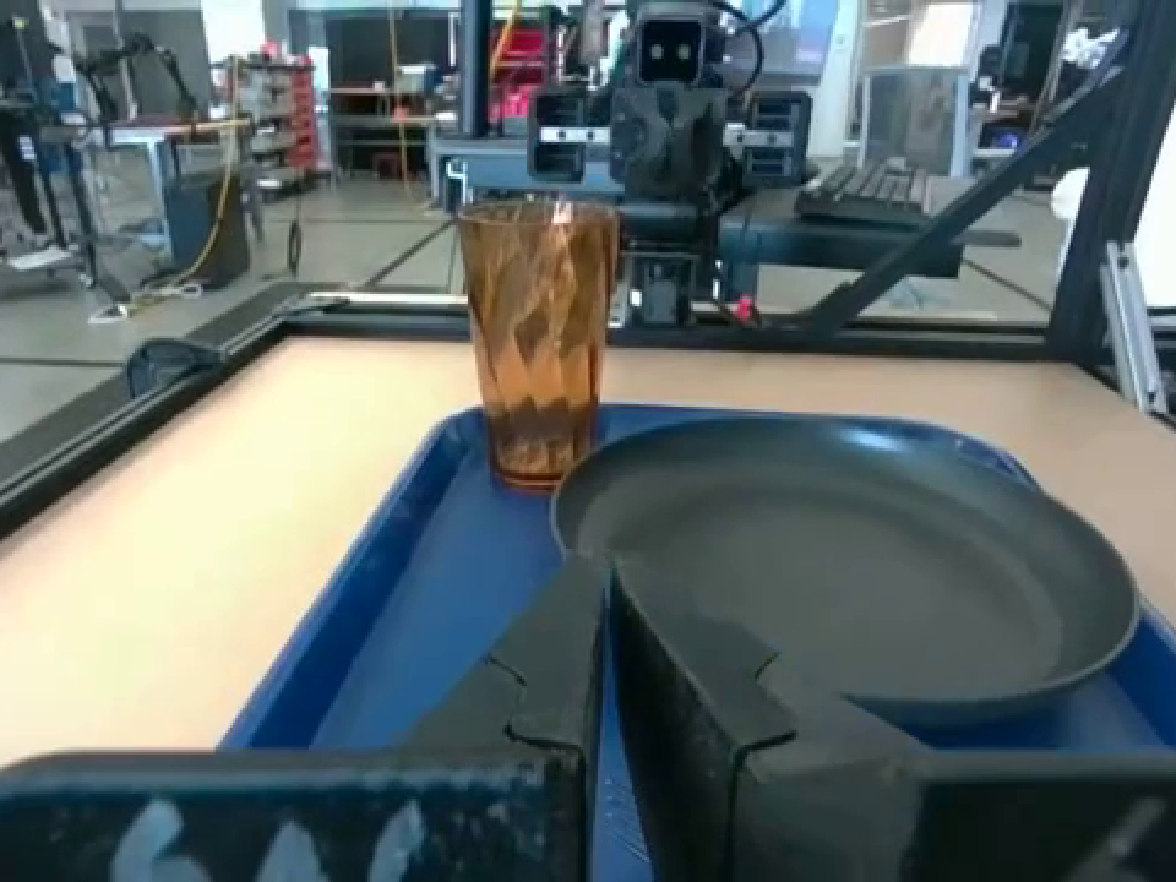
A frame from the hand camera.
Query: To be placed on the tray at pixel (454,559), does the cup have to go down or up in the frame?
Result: down
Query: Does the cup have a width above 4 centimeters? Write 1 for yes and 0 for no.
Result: 1
